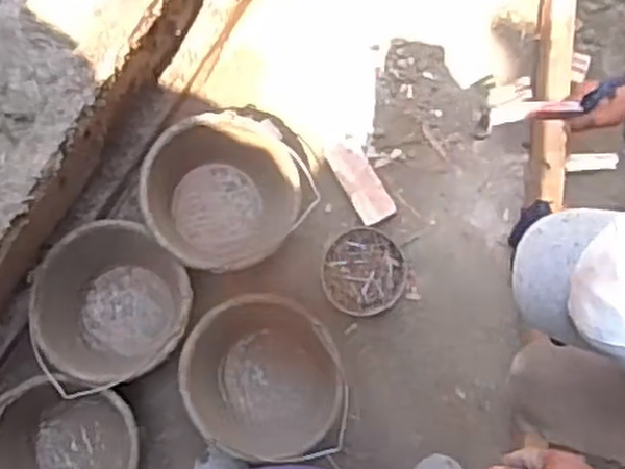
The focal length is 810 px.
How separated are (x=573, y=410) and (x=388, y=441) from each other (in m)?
0.327

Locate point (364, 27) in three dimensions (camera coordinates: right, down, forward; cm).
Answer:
(8.7, -35.2, 138.2)

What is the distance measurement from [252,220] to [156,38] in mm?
339

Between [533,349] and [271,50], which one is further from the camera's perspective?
[271,50]

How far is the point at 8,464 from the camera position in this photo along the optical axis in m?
1.271

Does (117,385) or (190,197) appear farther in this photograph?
(190,197)

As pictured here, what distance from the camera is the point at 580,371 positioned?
1039 millimetres

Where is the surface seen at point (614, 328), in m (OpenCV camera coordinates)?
(0.252, 0.079, 0.686)

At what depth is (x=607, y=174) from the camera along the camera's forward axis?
1342 millimetres

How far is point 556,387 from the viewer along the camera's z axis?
105.5cm

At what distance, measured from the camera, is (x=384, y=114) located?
4.496 feet

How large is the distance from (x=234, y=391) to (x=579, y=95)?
0.689 m

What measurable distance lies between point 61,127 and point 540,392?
70.8 cm

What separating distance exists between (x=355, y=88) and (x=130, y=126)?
385mm

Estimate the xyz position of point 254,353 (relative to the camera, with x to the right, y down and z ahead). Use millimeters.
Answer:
(-96, 197, 1329)

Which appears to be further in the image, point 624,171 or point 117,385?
point 624,171

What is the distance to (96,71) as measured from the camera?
104.0 centimetres

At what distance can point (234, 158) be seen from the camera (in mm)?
1352

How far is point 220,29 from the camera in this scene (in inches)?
51.73

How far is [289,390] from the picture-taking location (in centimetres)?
131.2

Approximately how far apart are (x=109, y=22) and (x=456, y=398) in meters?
0.783
